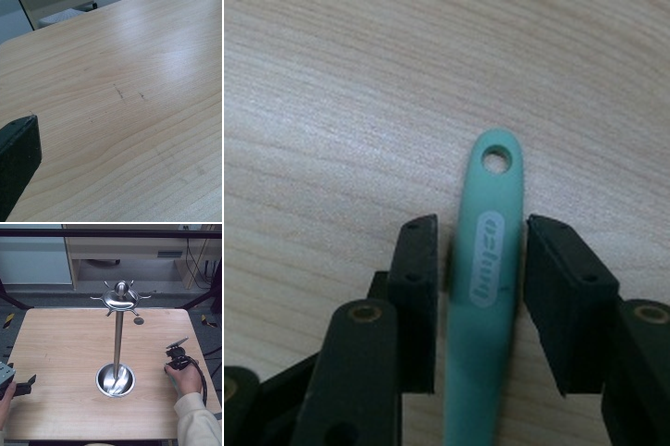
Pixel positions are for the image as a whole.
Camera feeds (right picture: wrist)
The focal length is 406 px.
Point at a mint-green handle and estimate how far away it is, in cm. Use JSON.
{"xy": [483, 279], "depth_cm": 9.0}
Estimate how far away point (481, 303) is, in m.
0.090
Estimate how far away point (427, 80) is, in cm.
11.6
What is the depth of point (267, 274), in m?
0.114
